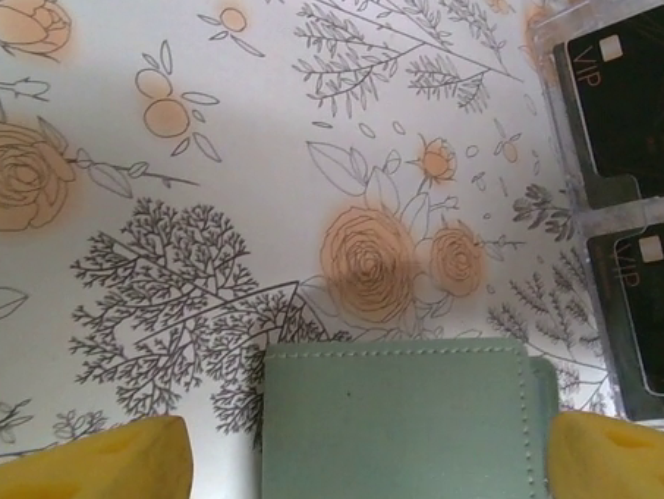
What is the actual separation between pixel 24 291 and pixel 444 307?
13.3cm

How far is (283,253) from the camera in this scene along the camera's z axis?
0.563 ft

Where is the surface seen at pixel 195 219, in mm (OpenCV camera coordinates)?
(-37, -8, 158)

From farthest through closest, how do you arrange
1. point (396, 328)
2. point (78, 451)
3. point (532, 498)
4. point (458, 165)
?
1. point (458, 165)
2. point (396, 328)
3. point (532, 498)
4. point (78, 451)

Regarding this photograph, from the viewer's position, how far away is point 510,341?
0.140 meters

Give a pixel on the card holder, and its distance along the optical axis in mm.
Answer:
(400,464), 139 mm

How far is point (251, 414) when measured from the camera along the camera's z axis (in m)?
0.157

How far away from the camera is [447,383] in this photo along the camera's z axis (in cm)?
14.1

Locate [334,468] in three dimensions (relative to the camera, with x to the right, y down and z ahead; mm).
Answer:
(1, 55, 144)

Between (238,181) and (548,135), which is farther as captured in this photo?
(548,135)

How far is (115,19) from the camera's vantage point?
6.10 inches

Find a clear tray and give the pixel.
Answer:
[576, 194]

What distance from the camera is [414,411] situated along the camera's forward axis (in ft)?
0.464

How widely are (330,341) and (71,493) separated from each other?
108 millimetres

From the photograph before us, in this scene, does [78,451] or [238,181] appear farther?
[238,181]

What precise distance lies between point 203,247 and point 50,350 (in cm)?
4.5

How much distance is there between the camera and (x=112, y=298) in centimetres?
14.2

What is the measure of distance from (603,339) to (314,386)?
0.170 m

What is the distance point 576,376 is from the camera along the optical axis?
24.3cm
